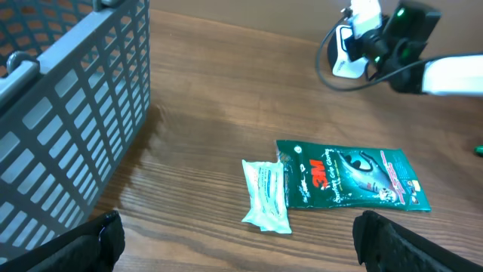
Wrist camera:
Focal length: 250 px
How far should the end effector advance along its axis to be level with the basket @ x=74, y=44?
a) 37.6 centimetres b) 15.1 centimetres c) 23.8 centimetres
b

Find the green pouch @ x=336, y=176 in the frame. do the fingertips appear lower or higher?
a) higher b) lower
b

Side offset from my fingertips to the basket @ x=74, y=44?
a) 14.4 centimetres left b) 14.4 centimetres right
a

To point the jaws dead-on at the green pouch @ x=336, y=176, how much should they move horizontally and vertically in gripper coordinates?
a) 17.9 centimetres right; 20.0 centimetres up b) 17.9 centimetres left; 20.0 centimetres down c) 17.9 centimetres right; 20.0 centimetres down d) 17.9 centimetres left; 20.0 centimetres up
c

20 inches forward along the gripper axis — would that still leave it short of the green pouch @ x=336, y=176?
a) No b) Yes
a

